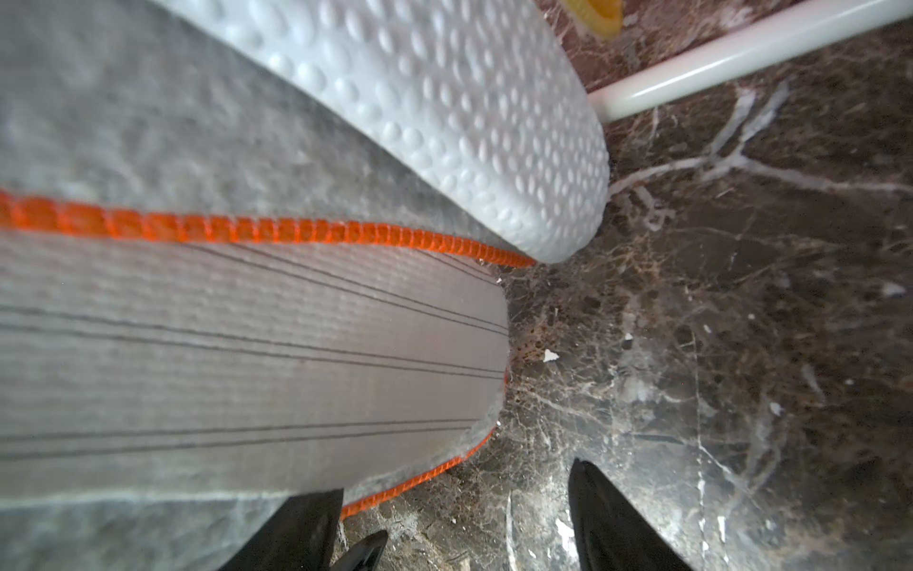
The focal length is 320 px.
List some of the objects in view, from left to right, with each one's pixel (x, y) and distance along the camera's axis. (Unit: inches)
1. white textured slipper: [481, 100], 2.6 in
2. white plastic rod: [808, 25], 3.7 in

